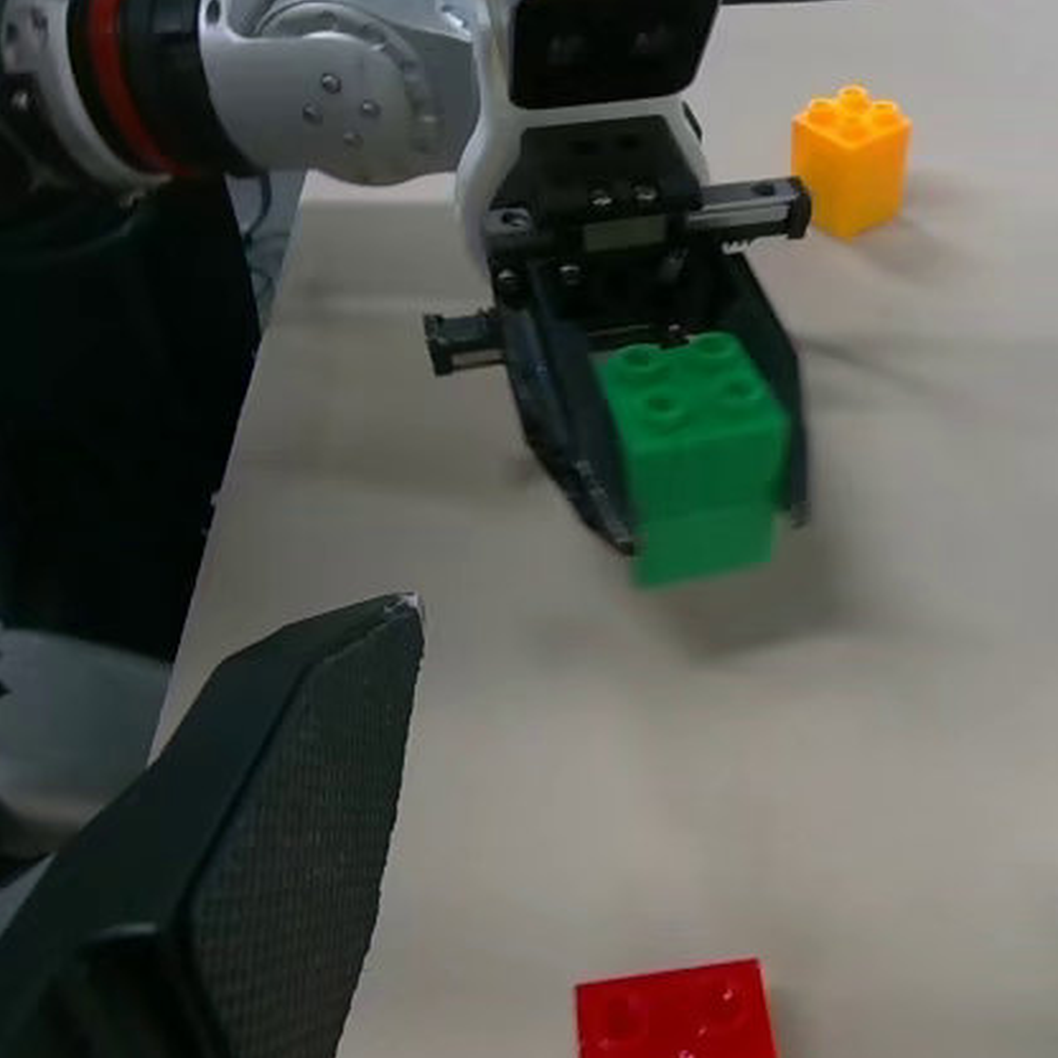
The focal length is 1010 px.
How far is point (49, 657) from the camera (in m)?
0.403
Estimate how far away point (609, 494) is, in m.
0.208
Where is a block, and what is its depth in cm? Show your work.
Location: (850, 138)
Edges: (846, 238), (855, 88)
Span in the image = sqrt((855 - 846)^2 + (238 - 88)^2) = 150 px
Real span ≈ 5.2 cm
Depth = focal length * real span / span in the image = 1010 * 5.2 / 150 = 35.0 cm
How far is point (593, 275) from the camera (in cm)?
24.8
